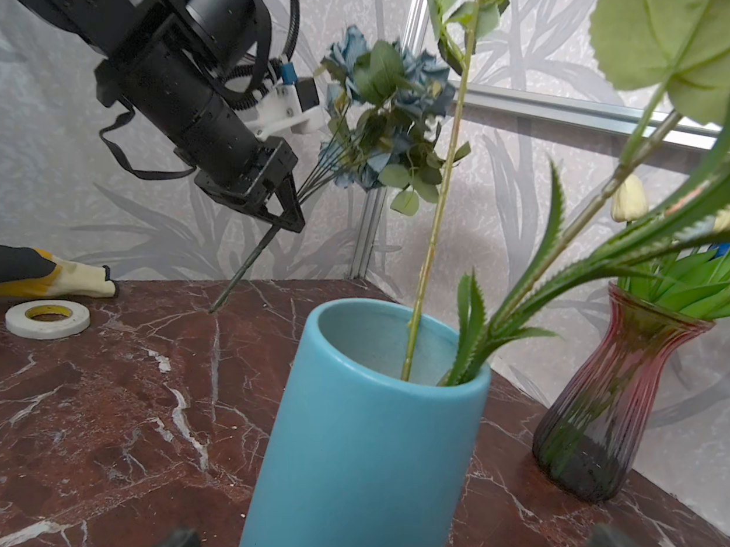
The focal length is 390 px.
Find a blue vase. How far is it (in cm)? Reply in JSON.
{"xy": [370, 445], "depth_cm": 12.0}
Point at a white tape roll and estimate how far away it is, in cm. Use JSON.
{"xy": [71, 324], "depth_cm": 44.8}
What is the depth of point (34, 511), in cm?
27.2
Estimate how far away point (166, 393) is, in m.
0.408
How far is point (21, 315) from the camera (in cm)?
43.5
